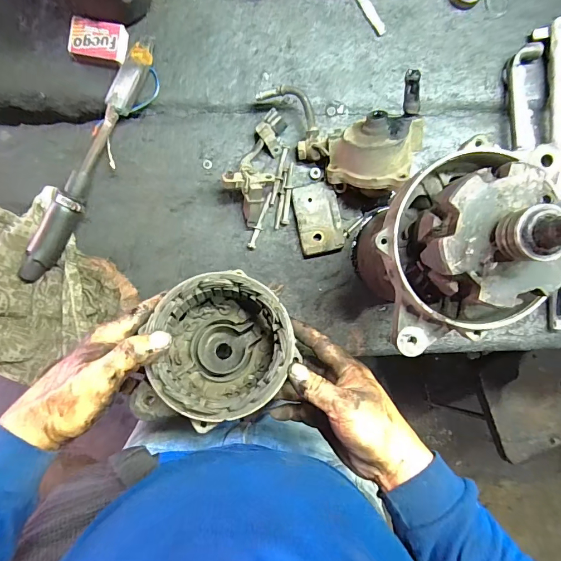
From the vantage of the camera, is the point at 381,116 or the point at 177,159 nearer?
the point at 381,116

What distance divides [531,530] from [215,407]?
5.186ft

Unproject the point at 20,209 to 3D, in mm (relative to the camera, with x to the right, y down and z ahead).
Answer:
(-289, -79, 433)

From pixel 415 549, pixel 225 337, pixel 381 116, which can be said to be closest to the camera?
pixel 415 549

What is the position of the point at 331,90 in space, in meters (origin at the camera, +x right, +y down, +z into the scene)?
(0.059, -0.218, 0.438)

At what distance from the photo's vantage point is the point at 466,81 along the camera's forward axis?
0.444 m

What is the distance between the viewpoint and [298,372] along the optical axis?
0.332m

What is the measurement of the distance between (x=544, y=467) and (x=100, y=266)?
1.590m

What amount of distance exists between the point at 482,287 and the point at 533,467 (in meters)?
1.467

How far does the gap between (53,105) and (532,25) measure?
0.563m

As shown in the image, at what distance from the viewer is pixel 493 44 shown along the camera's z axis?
445mm

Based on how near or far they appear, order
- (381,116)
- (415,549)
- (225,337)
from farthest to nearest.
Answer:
(225,337)
(381,116)
(415,549)

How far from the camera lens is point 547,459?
1.310 m

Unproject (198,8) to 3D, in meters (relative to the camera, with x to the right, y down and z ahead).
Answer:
(-0.091, -0.302, 0.427)

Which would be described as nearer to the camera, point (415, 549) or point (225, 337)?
point (415, 549)

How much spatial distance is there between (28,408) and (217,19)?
0.427 m

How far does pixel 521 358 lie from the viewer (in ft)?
2.610

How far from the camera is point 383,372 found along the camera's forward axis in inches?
46.43

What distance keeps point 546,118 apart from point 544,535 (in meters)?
1.543

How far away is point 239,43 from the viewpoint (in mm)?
429

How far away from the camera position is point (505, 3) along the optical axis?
1.449ft

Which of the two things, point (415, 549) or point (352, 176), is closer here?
point (415, 549)

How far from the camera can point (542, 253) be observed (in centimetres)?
21.2
